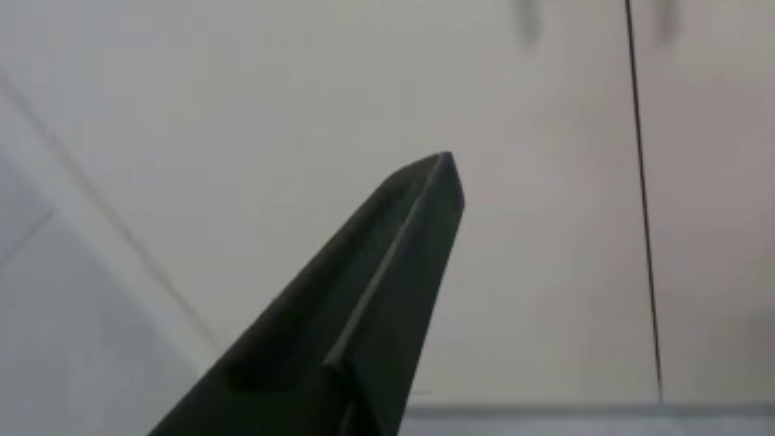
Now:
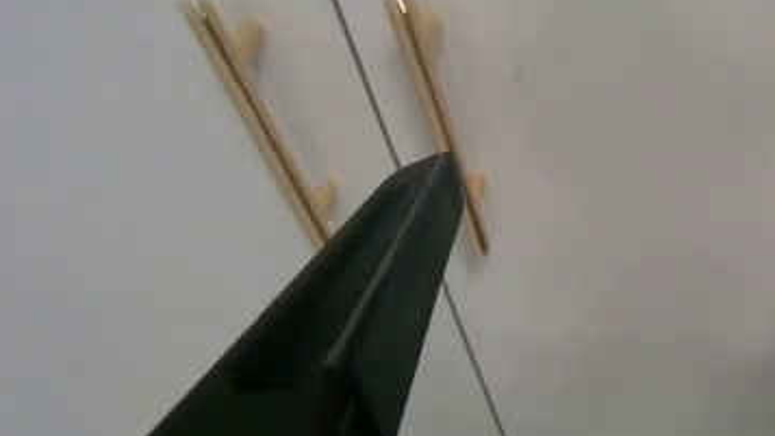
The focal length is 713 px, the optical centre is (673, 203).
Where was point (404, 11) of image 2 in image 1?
out of view
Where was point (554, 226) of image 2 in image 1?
out of view
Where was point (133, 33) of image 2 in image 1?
out of view
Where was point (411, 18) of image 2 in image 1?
out of view
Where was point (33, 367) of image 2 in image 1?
[202, 138]
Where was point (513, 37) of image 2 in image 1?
out of view
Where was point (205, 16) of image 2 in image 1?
out of view
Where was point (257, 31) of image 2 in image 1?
out of view
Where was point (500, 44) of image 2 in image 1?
out of view
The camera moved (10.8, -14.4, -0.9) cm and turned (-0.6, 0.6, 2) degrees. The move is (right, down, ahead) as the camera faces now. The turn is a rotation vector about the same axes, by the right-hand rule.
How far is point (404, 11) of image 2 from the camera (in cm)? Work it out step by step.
In image 1: out of view, so can't triangulate
Estimated depth ≈ 27.7 cm
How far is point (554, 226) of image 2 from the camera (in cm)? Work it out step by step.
In image 1: out of view, so can't triangulate
Estimated depth ≈ 39.5 cm
